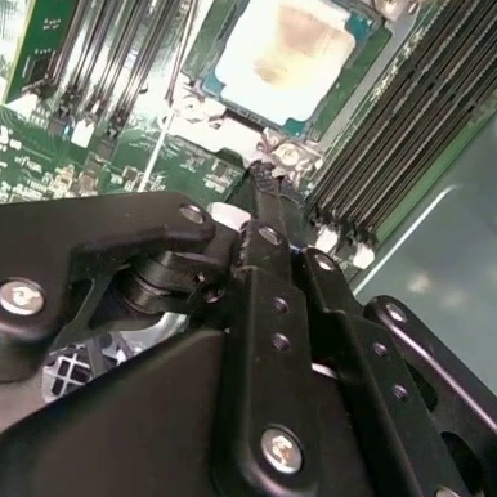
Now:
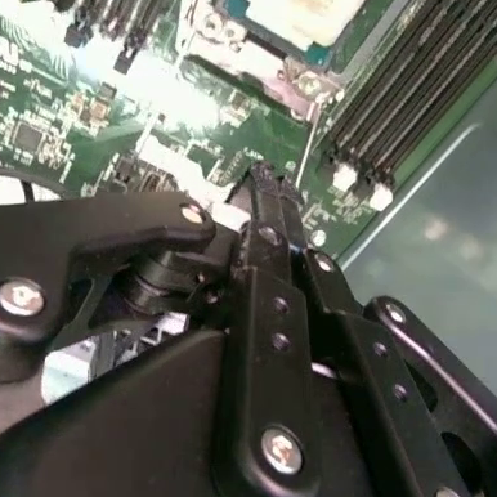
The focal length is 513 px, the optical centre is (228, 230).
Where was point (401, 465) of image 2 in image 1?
on the gripper
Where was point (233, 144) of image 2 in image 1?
hidden
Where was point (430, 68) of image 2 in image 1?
[406, 134]
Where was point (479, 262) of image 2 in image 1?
[454, 331]
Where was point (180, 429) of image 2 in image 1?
on the gripper
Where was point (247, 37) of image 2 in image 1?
[226, 114]
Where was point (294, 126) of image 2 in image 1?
hidden
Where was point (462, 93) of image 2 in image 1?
[439, 156]
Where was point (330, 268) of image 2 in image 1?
on the gripper
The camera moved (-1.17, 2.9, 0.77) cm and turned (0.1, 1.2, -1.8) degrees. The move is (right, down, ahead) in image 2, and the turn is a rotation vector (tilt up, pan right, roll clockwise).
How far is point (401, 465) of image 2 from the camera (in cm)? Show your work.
Same point in image 1: it moves with the camera, so can't triangulate
Estimated depth ≈ 7.0 cm
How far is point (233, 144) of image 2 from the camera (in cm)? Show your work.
Same point in image 1: hidden, so can't triangulate
Estimated depth ≈ 23.3 cm
